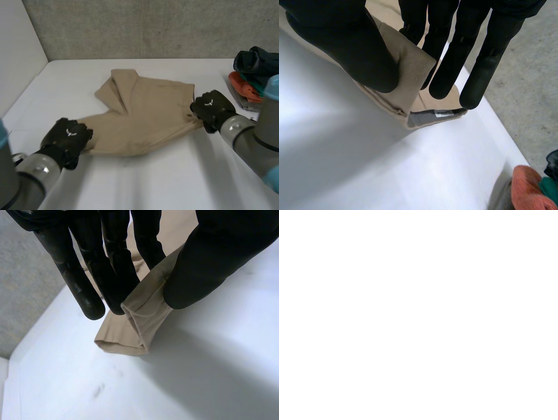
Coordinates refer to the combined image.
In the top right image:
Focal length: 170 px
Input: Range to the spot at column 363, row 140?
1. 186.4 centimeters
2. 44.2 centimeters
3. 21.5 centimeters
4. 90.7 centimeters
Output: 3
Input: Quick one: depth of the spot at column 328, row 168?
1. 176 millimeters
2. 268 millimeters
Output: 1
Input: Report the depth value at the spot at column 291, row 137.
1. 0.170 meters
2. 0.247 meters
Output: 1
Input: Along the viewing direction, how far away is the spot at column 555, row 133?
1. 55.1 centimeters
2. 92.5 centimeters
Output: 1
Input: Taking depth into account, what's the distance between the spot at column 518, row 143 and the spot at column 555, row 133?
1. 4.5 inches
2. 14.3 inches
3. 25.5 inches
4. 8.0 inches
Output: 1
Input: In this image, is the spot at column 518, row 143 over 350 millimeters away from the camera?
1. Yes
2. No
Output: 1
